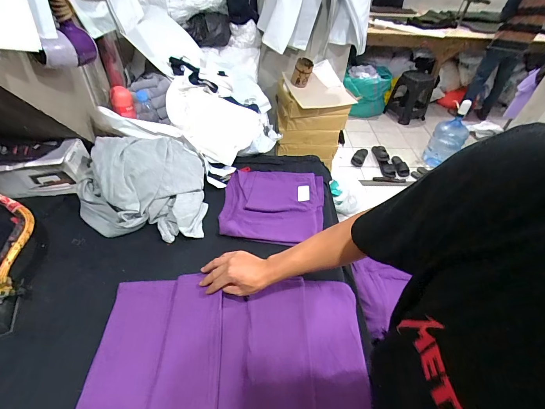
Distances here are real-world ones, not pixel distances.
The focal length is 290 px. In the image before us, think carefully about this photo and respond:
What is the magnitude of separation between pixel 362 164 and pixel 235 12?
1.70 metres

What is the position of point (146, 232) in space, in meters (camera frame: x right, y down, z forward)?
(-0.338, 0.075, 0.787)

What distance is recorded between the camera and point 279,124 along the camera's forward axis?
5.115 ft

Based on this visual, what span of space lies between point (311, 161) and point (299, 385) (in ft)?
2.30

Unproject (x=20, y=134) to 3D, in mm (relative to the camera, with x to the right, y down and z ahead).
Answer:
(-669, -185, 782)

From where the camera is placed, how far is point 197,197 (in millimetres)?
839

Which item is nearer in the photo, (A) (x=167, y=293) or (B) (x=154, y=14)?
(A) (x=167, y=293)

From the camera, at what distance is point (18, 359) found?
0.58 meters

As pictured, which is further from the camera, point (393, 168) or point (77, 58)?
point (393, 168)

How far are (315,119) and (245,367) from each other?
1.25 m

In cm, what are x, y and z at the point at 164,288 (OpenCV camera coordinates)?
(-24.0, 18.5, 65.1)

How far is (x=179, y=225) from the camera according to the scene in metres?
0.77

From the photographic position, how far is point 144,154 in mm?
799

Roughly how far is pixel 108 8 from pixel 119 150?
1.123 ft

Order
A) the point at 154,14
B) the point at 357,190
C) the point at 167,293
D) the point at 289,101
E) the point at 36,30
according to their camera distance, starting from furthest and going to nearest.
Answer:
1. the point at 357,190
2. the point at 289,101
3. the point at 154,14
4. the point at 167,293
5. the point at 36,30

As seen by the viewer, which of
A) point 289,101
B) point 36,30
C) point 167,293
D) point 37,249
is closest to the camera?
point 36,30

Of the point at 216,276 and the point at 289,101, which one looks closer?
the point at 216,276

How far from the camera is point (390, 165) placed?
8.394 feet

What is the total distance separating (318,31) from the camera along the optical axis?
5.673 feet

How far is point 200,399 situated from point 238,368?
8.2 cm

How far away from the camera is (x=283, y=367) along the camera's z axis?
0.58 metres

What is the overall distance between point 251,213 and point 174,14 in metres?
0.92

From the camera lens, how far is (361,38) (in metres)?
1.73
